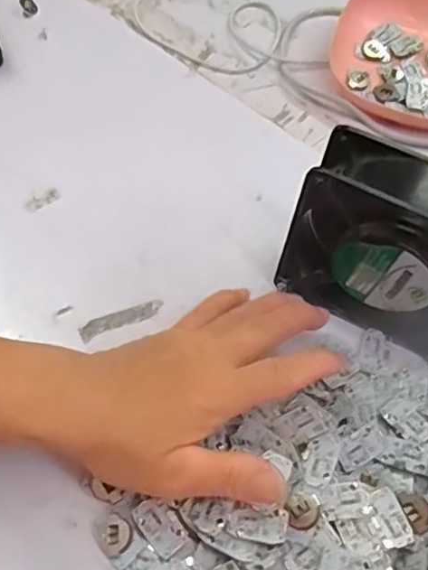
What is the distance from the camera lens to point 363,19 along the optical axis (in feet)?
1.651

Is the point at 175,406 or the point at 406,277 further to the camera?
the point at 406,277

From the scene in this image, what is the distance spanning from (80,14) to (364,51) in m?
0.253

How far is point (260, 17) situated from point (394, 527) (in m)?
0.444

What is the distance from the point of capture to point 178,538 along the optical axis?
0.975 ft

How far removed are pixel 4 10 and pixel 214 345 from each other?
38.5cm

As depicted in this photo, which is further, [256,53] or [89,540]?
[256,53]

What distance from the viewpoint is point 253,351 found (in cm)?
30.9

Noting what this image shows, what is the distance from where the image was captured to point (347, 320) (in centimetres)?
37.6

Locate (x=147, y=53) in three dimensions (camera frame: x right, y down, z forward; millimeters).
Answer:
(-57, -197, 493)

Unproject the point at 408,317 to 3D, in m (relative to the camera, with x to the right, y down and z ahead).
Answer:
(0.124, 0.021, 0.365)

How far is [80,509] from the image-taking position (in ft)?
1.024

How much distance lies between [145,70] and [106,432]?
0.325 meters

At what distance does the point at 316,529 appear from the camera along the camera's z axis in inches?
11.52

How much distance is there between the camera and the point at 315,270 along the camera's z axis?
0.363 m

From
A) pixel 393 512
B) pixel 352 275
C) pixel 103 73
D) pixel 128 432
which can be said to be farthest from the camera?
pixel 103 73

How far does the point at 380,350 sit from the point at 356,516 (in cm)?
10.9

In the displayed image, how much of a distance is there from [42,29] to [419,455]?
451 millimetres

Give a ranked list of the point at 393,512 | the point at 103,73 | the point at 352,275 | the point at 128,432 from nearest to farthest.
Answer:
1. the point at 128,432
2. the point at 393,512
3. the point at 352,275
4. the point at 103,73

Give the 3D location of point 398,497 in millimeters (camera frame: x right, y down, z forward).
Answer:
(100, 115, 310)

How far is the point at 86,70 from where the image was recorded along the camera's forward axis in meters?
0.478

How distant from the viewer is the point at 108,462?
27.6 centimetres
